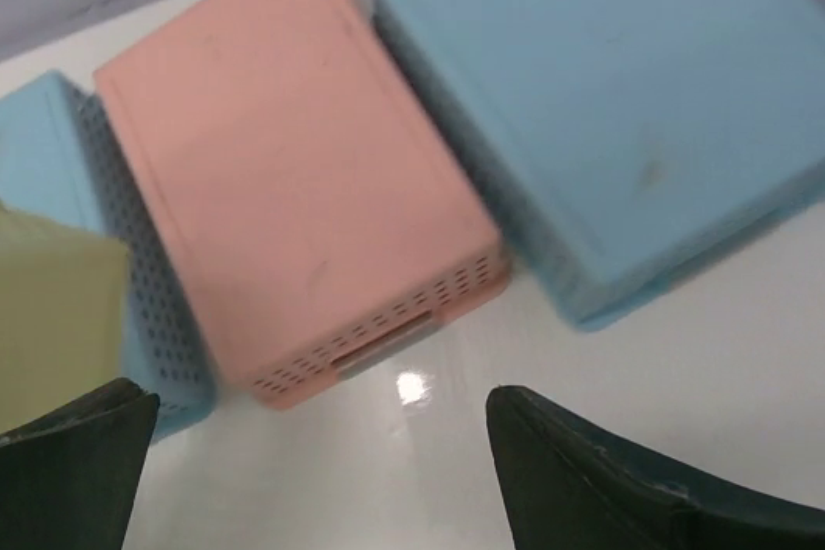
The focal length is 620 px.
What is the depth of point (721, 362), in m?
0.40
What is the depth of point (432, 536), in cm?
41.4
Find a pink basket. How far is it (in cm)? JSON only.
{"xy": [327, 233], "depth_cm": 37.7}
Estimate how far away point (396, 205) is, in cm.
37.1
